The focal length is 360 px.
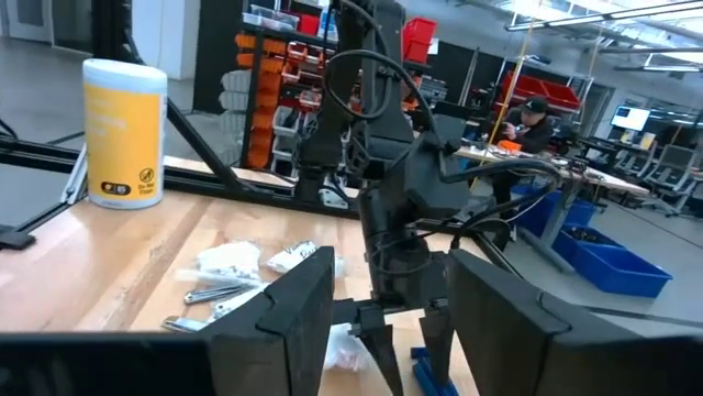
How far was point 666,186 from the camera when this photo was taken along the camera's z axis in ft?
16.482

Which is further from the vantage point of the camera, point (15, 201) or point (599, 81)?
point (599, 81)

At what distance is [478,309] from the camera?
3.21 inches

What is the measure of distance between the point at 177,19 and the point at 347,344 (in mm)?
5406

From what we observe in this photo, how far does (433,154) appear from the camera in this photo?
0.315m

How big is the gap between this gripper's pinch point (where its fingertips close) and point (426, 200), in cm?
19.6

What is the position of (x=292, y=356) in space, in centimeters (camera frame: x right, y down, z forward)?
(-1.1, 2.8, 6.2)

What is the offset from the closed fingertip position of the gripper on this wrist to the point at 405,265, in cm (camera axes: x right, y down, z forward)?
(3.8, 4.3, 22.3)

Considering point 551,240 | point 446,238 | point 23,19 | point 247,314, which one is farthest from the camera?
point 23,19

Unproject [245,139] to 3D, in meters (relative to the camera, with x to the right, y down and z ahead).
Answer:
(-0.790, -0.440, 2.596)

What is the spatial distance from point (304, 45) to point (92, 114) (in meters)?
2.158

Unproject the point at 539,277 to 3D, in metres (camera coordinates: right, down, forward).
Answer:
(1.382, 0.581, 2.617)

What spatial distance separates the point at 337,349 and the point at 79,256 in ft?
1.107

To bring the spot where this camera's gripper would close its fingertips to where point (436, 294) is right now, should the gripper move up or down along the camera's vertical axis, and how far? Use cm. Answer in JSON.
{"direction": "down", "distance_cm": 7.3}

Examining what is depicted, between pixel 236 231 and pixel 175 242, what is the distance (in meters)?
0.096

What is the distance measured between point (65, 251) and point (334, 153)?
0.418m

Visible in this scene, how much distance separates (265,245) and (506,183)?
3095 mm

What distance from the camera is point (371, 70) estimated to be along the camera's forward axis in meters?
0.410

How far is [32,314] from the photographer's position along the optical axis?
1.119ft

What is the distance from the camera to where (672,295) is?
2820 millimetres

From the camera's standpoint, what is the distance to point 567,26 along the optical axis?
487.1 cm

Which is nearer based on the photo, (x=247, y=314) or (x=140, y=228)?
(x=247, y=314)

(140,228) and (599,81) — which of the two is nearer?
(140,228)

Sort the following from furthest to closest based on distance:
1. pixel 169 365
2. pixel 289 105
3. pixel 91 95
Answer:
pixel 289 105 → pixel 91 95 → pixel 169 365

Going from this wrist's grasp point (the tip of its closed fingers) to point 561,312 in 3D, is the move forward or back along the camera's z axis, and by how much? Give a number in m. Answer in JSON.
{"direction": "back", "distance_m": 0.044}

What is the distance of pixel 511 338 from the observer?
6.8 cm

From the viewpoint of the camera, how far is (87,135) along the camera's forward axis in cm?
52.0
